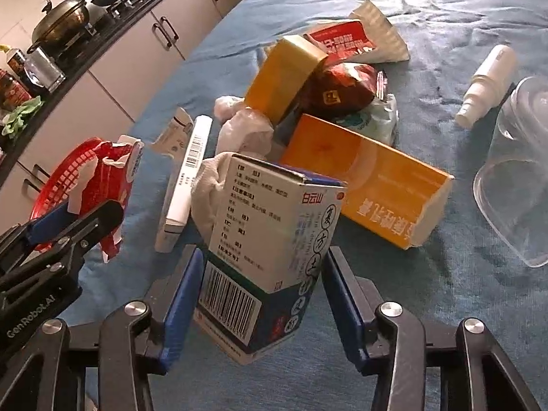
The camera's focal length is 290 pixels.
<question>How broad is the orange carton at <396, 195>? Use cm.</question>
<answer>about 4.6 centimetres</answer>
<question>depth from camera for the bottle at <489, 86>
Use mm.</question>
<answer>about 156 millimetres</answer>
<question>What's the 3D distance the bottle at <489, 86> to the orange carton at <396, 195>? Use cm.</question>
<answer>about 12.0 centimetres</answer>
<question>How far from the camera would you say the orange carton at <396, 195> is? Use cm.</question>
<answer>about 14.5 centimetres</answer>
